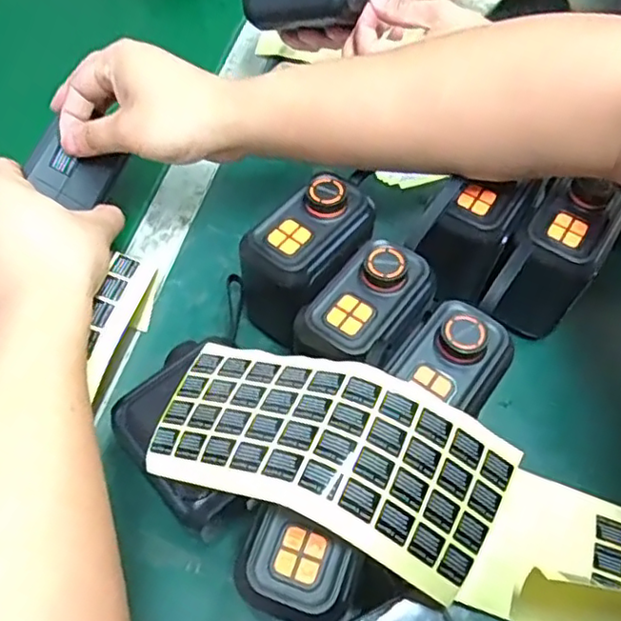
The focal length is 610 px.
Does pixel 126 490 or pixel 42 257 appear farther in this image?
pixel 126 490

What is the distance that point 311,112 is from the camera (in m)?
0.349

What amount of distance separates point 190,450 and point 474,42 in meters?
0.261

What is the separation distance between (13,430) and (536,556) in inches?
11.54

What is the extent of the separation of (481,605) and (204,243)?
0.317 meters

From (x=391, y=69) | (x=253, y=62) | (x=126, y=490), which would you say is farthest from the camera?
(x=253, y=62)

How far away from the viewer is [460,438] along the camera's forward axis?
308 mm

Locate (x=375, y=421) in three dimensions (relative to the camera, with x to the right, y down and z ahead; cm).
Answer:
(3.2, 5.4, 30.1)

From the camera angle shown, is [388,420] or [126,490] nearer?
[388,420]

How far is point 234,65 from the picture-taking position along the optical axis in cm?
59.7

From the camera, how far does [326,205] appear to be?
377mm

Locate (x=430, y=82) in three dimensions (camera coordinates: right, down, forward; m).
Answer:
(0.064, -0.123, 0.331)

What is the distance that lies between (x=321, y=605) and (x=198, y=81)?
292 millimetres

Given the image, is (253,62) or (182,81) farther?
(253,62)

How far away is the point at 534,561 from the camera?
1.181 ft

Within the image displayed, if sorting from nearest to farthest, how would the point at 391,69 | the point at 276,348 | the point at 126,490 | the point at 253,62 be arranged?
the point at 391,69, the point at 126,490, the point at 276,348, the point at 253,62

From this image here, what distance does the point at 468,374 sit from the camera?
1.068 feet

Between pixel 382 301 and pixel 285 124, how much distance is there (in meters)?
0.117

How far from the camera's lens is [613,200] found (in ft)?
1.266

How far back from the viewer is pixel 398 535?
281 mm

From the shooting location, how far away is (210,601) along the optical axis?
347 mm

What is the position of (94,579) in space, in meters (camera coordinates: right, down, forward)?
(-0.078, 0.097, 0.222)

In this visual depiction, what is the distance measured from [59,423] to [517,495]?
0.270 metres
